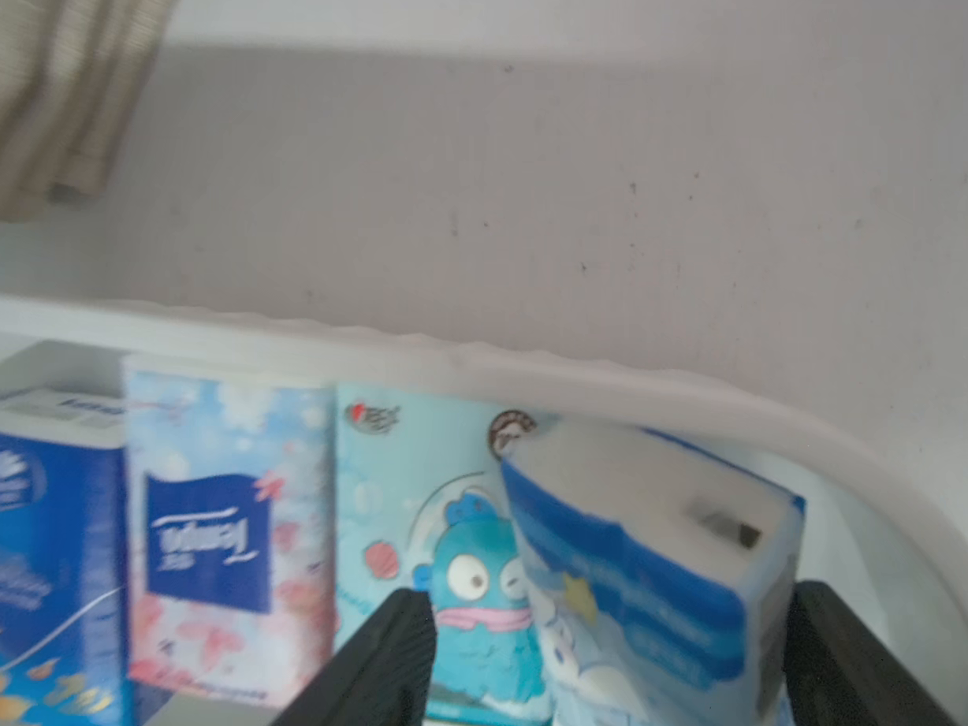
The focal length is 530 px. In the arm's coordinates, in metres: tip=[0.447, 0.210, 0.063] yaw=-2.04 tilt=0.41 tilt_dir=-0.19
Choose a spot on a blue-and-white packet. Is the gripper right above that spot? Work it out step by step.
Blue-and-white packet: pixel (654, 546)
Spot straight below the gripper: (589, 602)
Gap right in the image ≈ 0.010 m
Gap up in the image ≈ 0.022 m
Image right, in the arm's axes = (cos(yaw), sin(yaw)) = (cos(-2.04), sin(-2.04)) = (-0.452, -0.892)
Image up, in the arm's axes = (-sin(yaw), cos(yaw)) = (0.892, -0.452)
Move = gap right · image right + gap up · image up = 0.010 · (-0.452, -0.892) + 0.022 · (0.892, -0.452) = (0.015, -0.019) m
Target = tip + move = (0.447, 0.210) + (0.015, -0.019) = (0.462, 0.191) m
Distance to move = √(0.015² + (-0.019)²) = 0.024 m
Lined up (within 0.02 m)? 0.024 ≥ 0.02, so no
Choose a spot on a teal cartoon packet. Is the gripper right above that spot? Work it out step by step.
Teal cartoon packet: pixel (424, 504)
Spot straight below the gripper: (589, 602)
Gap right in the image ≈ -0.034 m
Gap up in the image ≈ 0.012 m
Image right, in the arm's axes = (cos(yaw), sin(yaw)) = (cos(-2.04), sin(-2.04)) = (-0.452, -0.892)
Image up, in the arm's axes = (-sin(yaw), cos(yaw)) = (0.892, -0.452)
Move = gap right · image right + gap up · image up = -0.034 · (-0.452, -0.892) + 0.012 · (0.892, -0.452) = (0.026, 0.025) m
Target = tip + move = (0.447, 0.210) + (0.026, 0.025) = (0.473, 0.235) m
Distance to move = √(0.026² + 0.025²) = 0.036 m
Lined up (within 0.02 m)? 0.036 ≥ 0.02, so no
